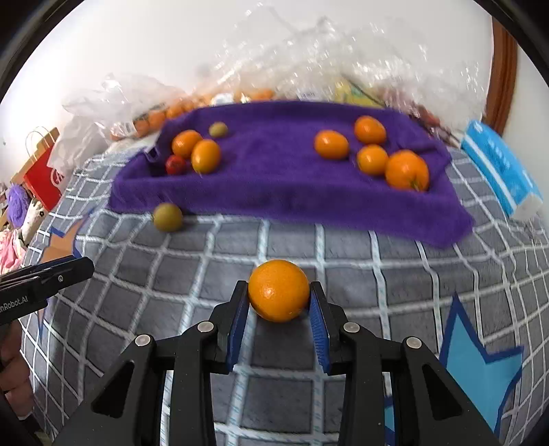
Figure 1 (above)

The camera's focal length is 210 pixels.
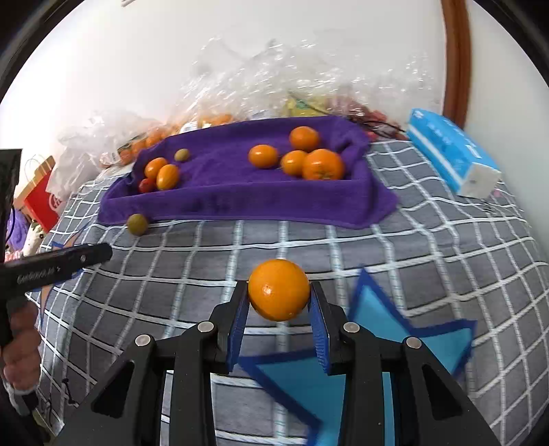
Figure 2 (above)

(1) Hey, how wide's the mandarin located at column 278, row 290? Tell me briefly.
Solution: I'd put it at 3.2 centimeters.
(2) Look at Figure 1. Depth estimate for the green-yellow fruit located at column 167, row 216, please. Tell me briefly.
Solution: Around 15.9 centimeters.
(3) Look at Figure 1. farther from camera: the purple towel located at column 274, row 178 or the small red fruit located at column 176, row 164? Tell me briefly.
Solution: The small red fruit, I'd say.
